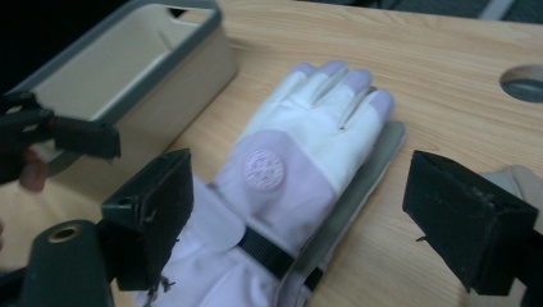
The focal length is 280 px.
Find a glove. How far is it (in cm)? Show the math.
Position in the image: (300, 151)
Edges: (224, 165), (318, 224)
Size in pixels = √((318 - 224)² + (224 - 165)²) = 111 px
Actual size ≈ 8.1 cm
Depth = focal length × actual size / size in pixels = 280 × 8.1 / 111 = 20.4 cm
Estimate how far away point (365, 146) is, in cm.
19.4
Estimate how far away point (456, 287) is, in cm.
18.0
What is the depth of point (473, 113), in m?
0.247
